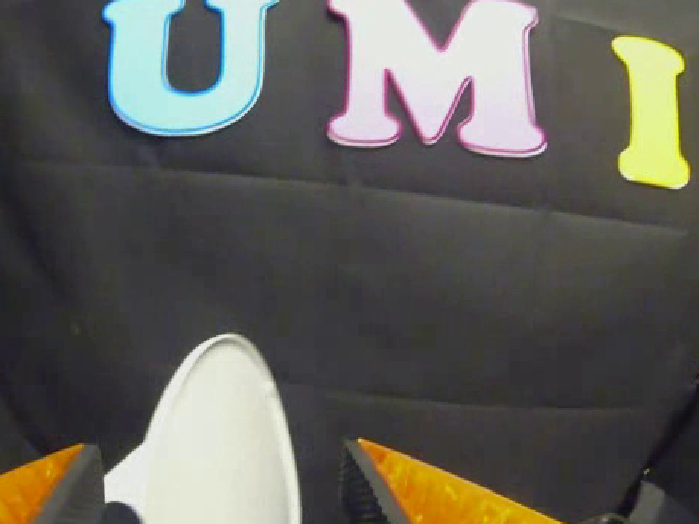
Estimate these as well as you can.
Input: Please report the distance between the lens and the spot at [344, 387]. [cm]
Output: approximately 77.5 centimeters
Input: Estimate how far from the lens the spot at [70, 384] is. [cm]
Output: approximately 81.4 centimeters
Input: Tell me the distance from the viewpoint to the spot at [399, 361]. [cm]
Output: approximately 76.5 centimeters
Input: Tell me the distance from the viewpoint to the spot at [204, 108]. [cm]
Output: approximately 73.6 centimeters
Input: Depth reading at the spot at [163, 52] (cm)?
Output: approximately 72.9 centimeters
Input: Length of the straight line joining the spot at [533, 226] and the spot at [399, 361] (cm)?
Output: approximately 31.3 centimeters
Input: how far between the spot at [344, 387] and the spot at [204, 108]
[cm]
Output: approximately 55.7 centimeters
